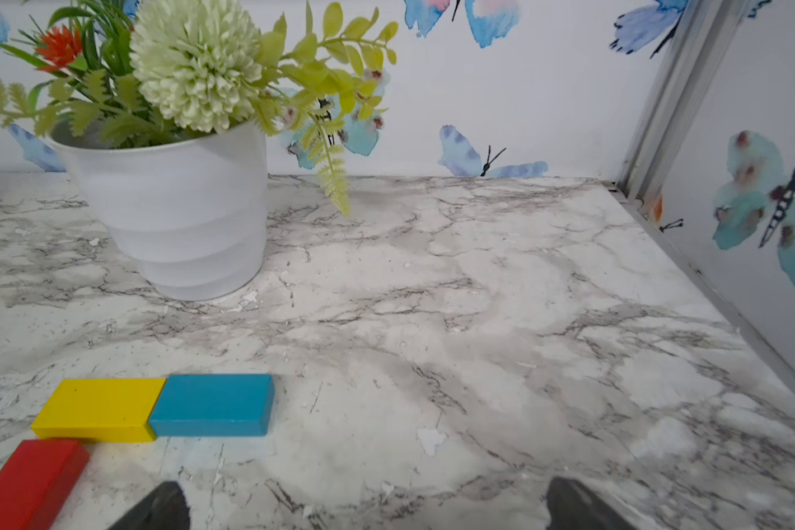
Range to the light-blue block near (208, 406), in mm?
202 mm

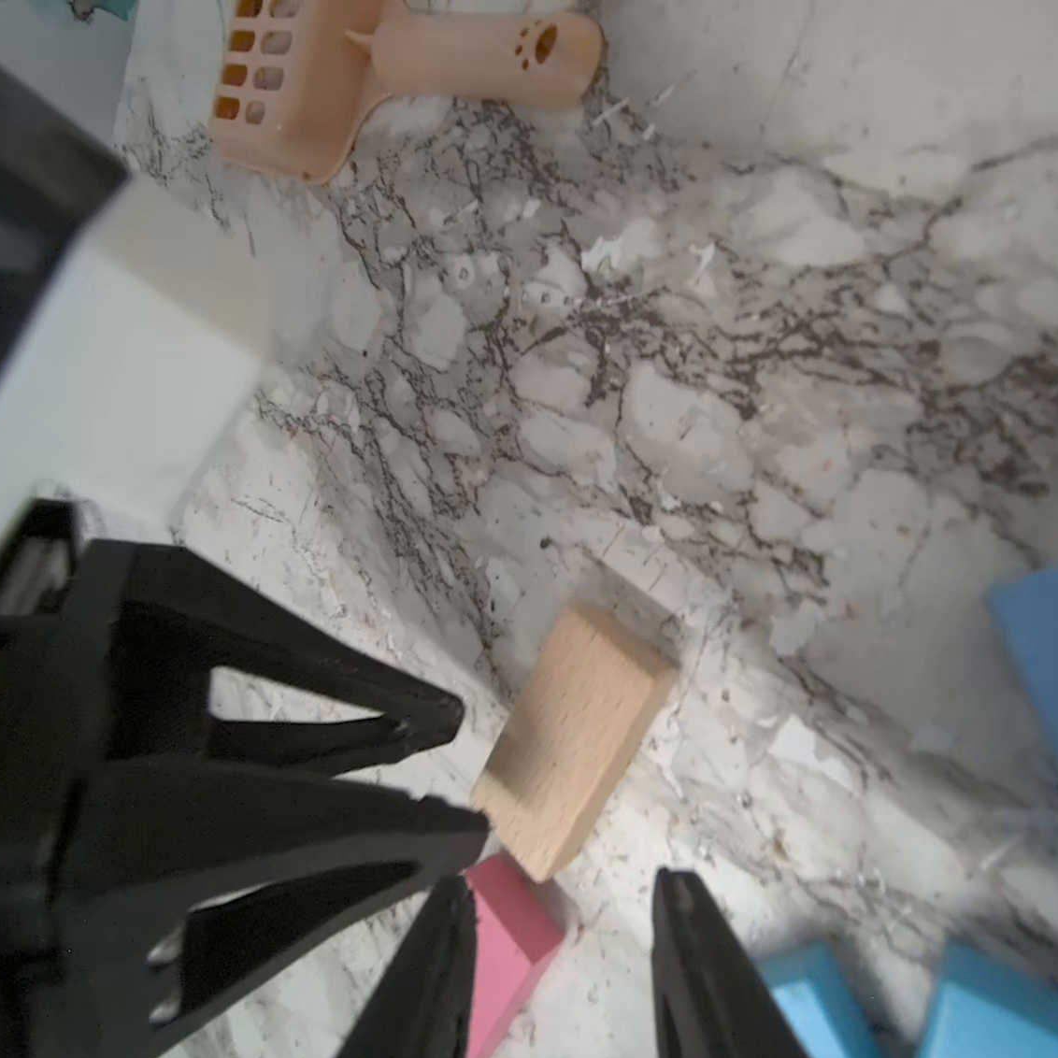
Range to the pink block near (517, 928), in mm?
163 mm

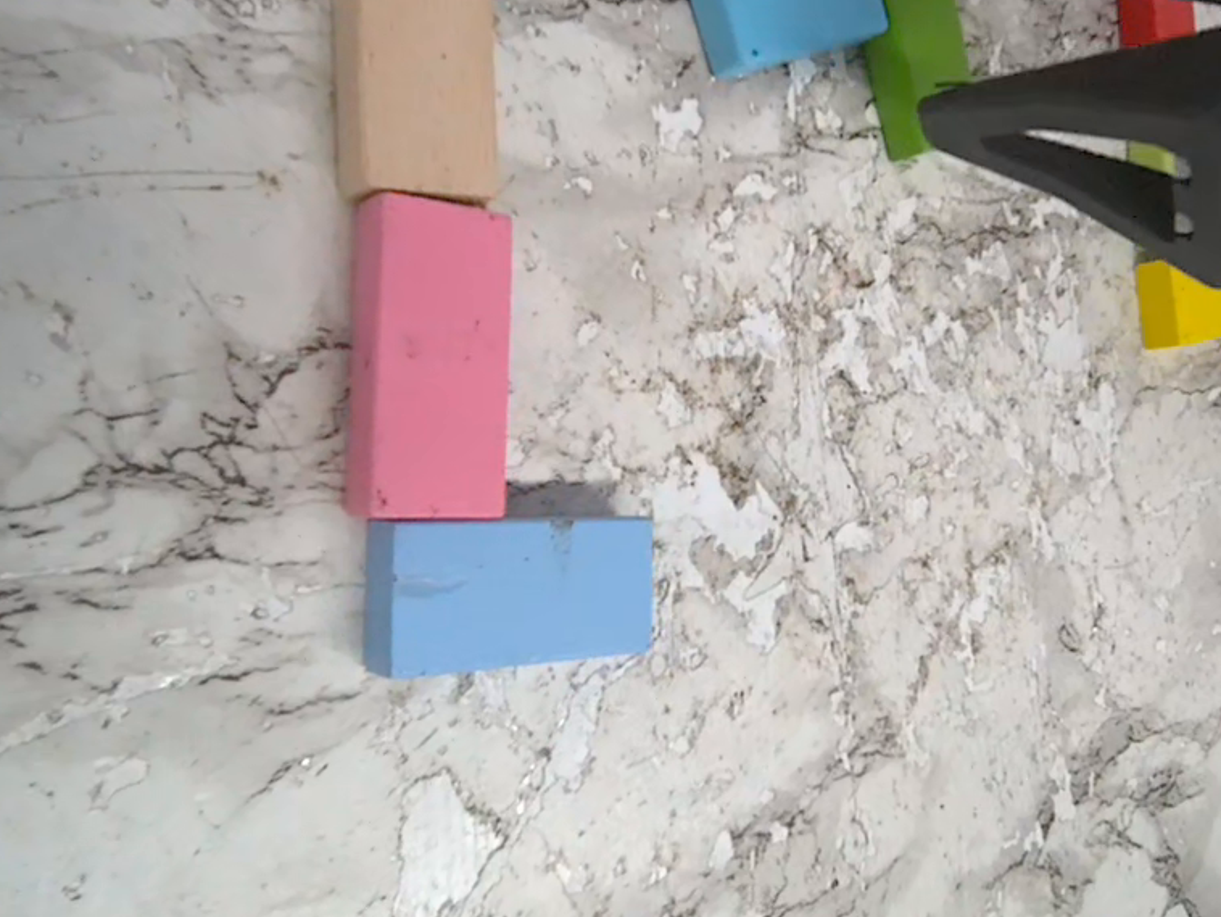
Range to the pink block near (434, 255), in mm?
220 mm

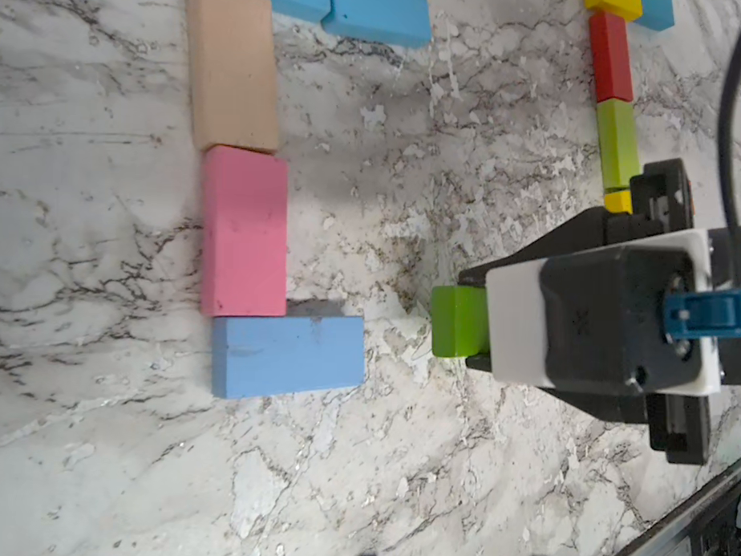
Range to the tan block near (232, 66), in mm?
211 mm

